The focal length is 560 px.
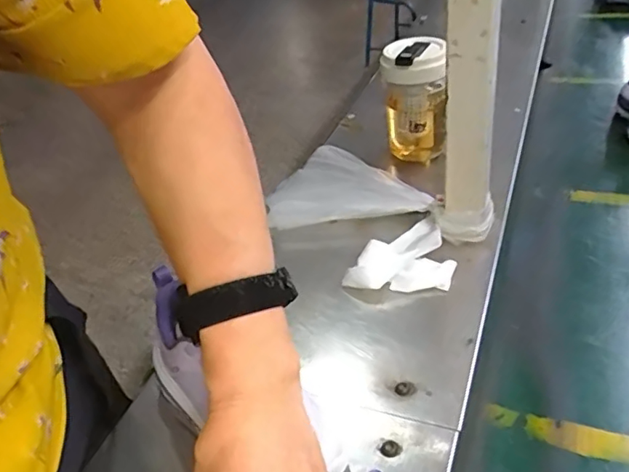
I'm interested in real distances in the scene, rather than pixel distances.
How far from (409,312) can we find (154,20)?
14.13 inches

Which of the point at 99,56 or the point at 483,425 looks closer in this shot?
the point at 99,56

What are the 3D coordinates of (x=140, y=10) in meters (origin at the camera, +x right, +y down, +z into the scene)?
(-0.082, -0.106, 0.265)

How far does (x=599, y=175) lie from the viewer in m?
0.77

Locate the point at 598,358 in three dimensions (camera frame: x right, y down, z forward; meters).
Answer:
(0.249, 0.107, 0.492)

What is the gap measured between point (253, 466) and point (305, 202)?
0.43 m

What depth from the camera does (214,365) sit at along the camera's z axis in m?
0.32

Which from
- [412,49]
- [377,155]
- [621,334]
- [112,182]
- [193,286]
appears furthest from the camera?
[112,182]

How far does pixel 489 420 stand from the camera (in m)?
0.45

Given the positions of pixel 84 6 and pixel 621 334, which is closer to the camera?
pixel 84 6

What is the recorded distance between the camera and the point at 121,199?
200.9 cm

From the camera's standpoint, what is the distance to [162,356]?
44.1 cm

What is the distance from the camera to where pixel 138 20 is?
26.5 centimetres

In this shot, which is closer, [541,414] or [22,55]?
[22,55]

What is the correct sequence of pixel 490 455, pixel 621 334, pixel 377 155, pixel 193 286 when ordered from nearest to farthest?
pixel 193 286 → pixel 490 455 → pixel 621 334 → pixel 377 155

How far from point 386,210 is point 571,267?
203 mm

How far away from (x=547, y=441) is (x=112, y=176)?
6.112 feet

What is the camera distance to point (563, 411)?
1.487 feet

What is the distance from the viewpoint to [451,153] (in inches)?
21.46

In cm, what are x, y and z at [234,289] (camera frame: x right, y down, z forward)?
(-4.5, 3.0, 31.6)

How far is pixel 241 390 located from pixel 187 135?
14.4 cm

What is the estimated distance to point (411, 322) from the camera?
523mm

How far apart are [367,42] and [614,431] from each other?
2.34m
